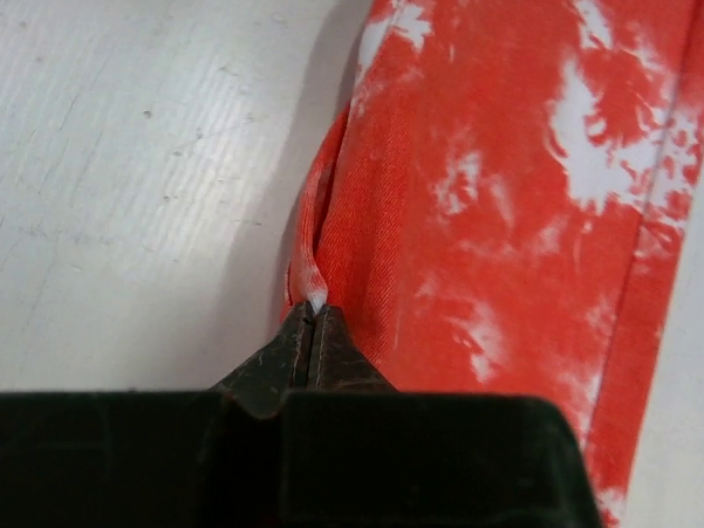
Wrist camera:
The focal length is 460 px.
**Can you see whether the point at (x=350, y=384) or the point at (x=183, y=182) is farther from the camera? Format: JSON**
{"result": "point at (x=183, y=182)"}

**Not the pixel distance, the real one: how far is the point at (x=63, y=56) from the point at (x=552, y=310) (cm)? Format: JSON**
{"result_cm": 22.8}

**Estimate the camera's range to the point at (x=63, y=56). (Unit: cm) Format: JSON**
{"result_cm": 16.5}

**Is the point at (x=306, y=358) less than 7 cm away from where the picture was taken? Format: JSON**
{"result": false}

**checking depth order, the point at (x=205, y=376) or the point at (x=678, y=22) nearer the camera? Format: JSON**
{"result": "point at (x=205, y=376)"}

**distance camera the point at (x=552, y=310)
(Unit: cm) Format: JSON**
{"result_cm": 21.5}

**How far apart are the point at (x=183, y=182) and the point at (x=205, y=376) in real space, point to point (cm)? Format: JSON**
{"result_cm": 7.7}

